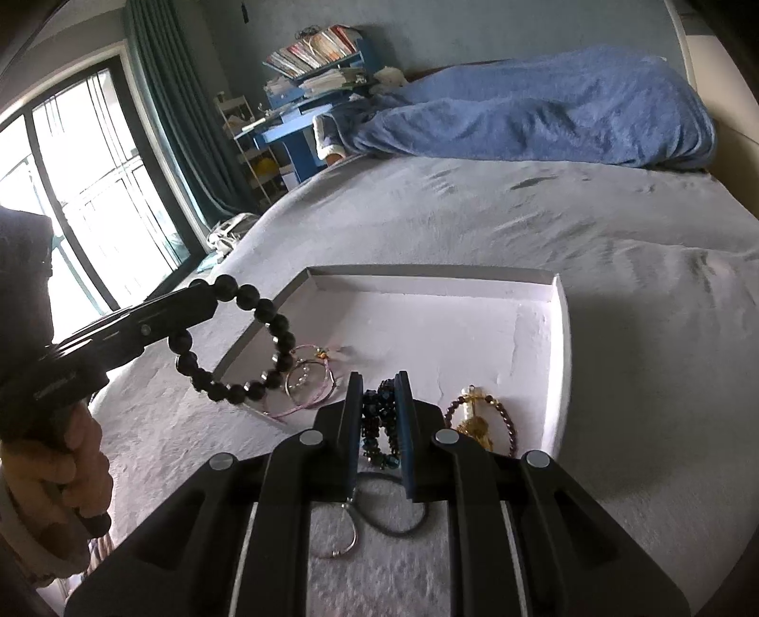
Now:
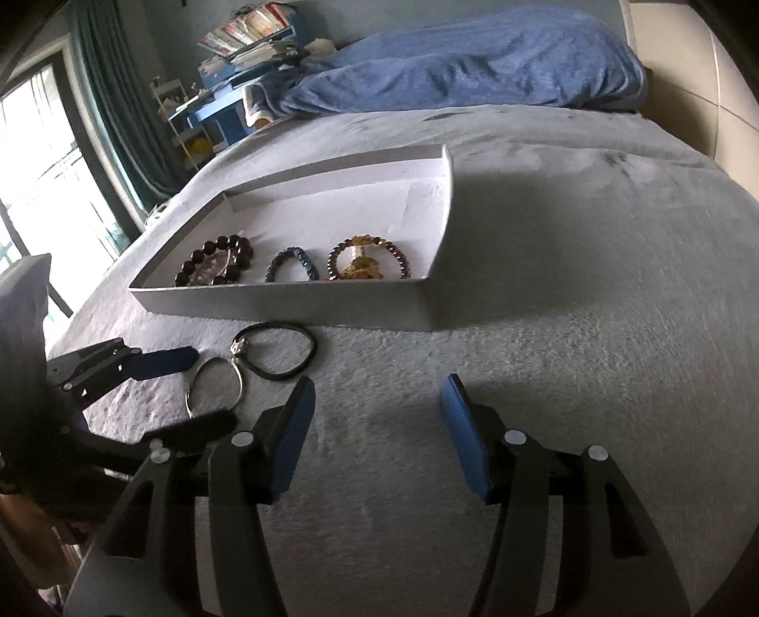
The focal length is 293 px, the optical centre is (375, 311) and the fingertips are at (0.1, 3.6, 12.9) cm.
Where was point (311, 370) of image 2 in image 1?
[422, 531]
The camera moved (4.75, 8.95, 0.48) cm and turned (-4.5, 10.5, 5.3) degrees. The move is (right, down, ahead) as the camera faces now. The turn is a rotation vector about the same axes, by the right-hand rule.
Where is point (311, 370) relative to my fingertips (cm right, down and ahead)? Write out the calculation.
Match in image 1: (422, 531)
Lens distortion: too large to triangulate
Depth ≈ 14.8 cm
Right of the camera = (x − centre x) × depth ÷ focal length = (311 − 375) × 14.8 ÷ 293 = -3.2 cm
Down from the camera = (y − centre y) × depth ÷ focal length = (370 − 311) × 14.8 ÷ 293 = 3.0 cm
Offset = (right, down, depth) − fingertips = (-3.2, 3.0, 14.8) − (0.1, 3.6, 12.9) = (-3.3, -0.6, 1.9) cm
Would closing now pinch that exact spot? no
